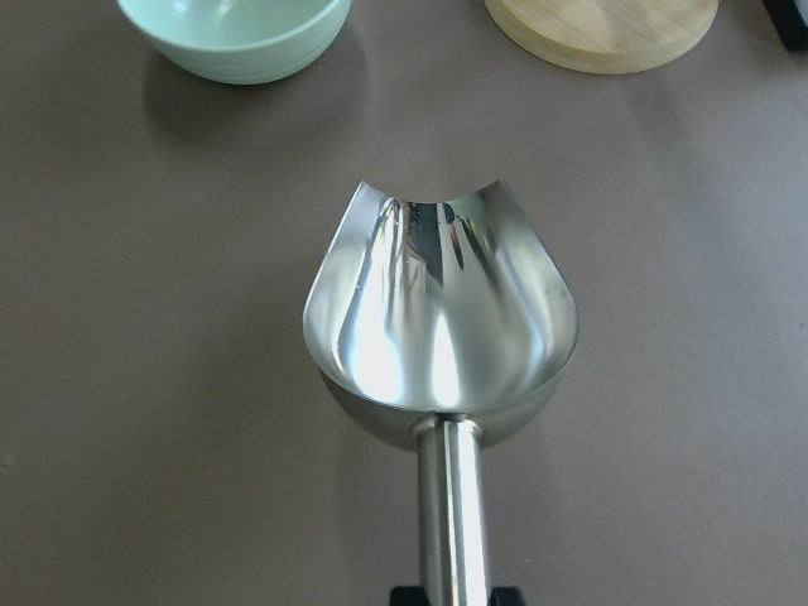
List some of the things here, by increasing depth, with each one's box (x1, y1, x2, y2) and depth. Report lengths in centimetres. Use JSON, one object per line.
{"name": "round wooden board", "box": [485, 0, 718, 74], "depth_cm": 34.6}
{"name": "mint green bowl", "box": [117, 0, 351, 85], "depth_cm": 35.8}

